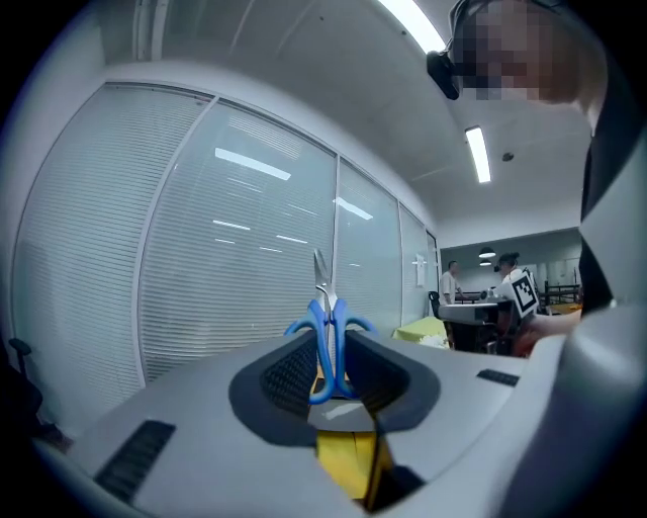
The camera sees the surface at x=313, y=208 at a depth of 1.06 m.
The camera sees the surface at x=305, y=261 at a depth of 0.98 m.
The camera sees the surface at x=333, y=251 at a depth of 1.11 m.
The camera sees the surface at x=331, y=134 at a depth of 1.28 m.
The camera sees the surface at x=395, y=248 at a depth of 1.73 m.
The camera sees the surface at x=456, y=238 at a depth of 2.90 m.
